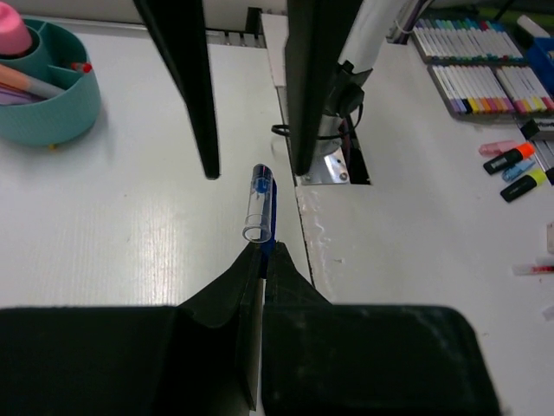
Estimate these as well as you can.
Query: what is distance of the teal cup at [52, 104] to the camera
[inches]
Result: 15.4 in
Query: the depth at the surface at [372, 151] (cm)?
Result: 57.9 cm
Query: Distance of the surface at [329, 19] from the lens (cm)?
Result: 9.3 cm
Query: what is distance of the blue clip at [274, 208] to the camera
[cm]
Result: 14.4 cm
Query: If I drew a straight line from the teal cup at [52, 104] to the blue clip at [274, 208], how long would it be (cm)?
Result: 38.1 cm
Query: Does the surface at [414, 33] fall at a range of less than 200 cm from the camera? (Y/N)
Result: Y
